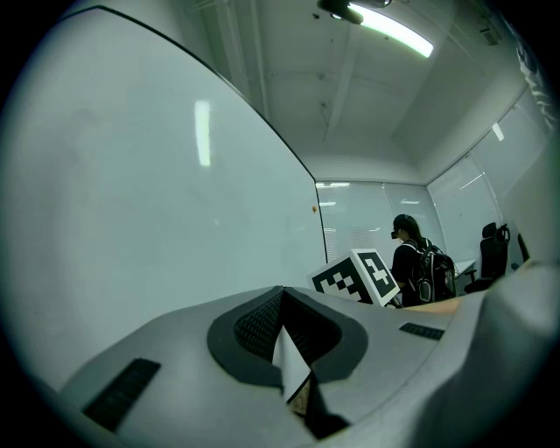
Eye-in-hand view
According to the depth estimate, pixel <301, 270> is 39.6 centimeters from the camera.
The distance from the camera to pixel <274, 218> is 33.3 centimeters.
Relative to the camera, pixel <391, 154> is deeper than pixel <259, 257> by 177.6 centimeters.
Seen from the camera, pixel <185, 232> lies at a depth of 15.2 centimeters.
